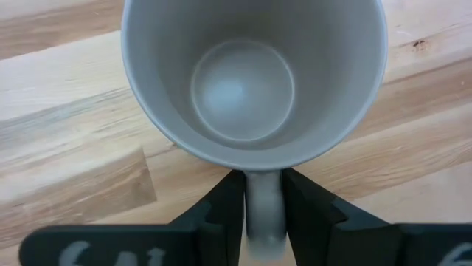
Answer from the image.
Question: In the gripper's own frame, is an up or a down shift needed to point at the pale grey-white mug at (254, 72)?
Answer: Up.

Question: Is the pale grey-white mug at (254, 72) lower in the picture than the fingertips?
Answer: No.

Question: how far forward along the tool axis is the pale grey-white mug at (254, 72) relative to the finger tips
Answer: 2.1 in.

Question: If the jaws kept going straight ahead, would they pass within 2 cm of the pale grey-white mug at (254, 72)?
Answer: No.

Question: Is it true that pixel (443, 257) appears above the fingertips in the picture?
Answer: No.

